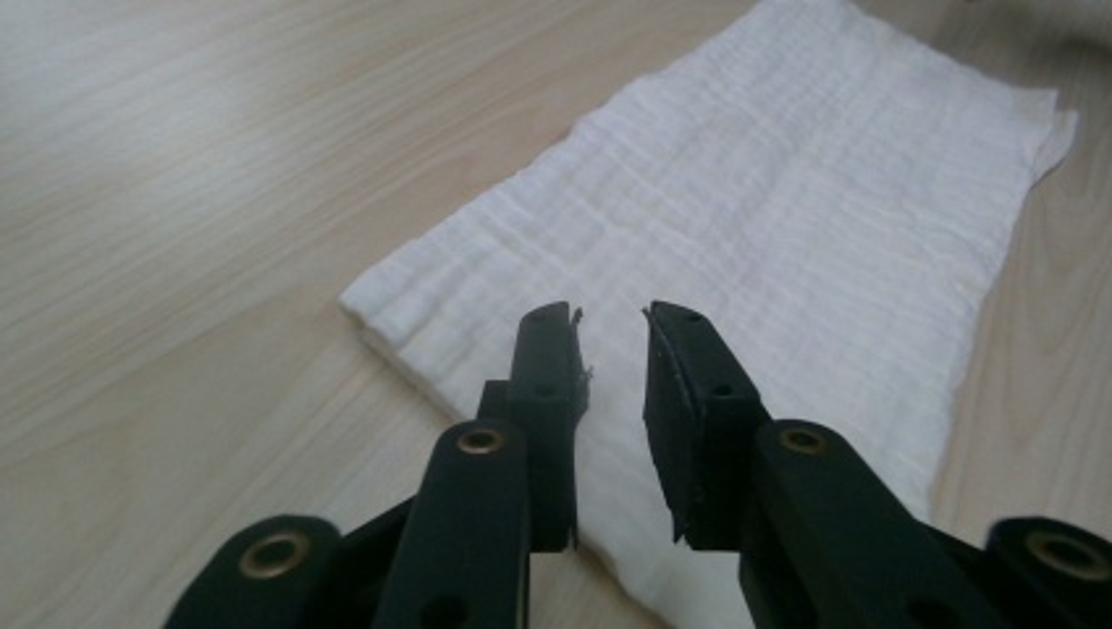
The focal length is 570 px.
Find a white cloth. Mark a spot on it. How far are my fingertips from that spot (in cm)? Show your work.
Where the fingertips would meet: pixel (604, 352), depth ~ 11.4 cm
White cloth: pixel (785, 190), depth ~ 21.1 cm
Ahead = object depth - fingertip depth = 21.1 - 11.4 = 9.7 cm
Right of the fingertips ~ 7.6 cm
Down from the fingertips ~ -5.4 cm
Distance = sqrt(ahead**2 + right**2 + down**2) = sqrt(9.7**2 + 7.6**2 + (-5.4)**2) = 13.5 cm
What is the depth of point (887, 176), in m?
0.224
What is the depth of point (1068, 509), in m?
0.154
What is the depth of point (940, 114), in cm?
25.5
